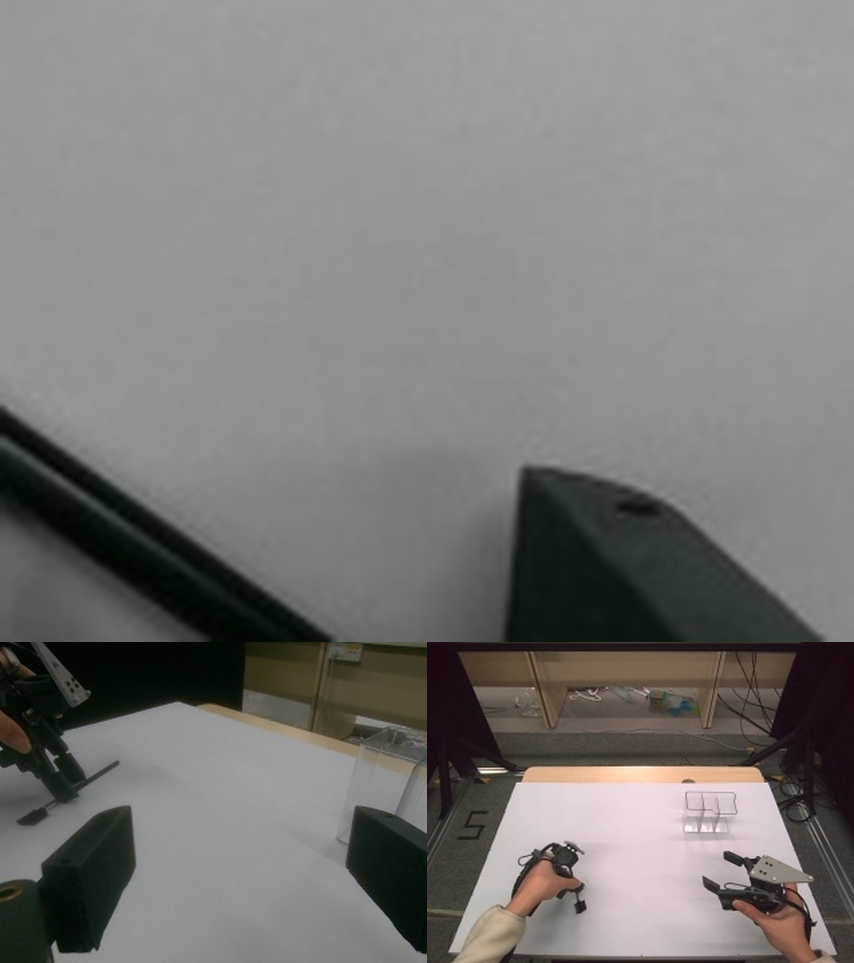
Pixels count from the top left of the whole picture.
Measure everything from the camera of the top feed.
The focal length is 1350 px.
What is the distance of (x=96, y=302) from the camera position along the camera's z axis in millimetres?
107

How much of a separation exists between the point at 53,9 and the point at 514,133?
1.52 inches

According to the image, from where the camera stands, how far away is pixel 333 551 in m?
0.11

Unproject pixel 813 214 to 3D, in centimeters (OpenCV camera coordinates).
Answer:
(3.0, -0.8, 12.0)

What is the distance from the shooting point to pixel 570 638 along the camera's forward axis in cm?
8.4

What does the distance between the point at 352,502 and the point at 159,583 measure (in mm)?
17

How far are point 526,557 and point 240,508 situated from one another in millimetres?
25

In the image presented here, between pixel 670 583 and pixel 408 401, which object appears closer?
pixel 670 583

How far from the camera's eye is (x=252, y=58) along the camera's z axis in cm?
11.2

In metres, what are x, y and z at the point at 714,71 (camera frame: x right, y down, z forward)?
(0.022, -0.020, 0.119)

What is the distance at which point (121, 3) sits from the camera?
0.361ft

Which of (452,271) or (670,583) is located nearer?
(670,583)

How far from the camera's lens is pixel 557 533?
0.09 metres

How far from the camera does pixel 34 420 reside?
0.343ft

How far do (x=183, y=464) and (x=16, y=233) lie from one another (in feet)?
0.08

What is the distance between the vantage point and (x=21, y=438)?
10.4cm
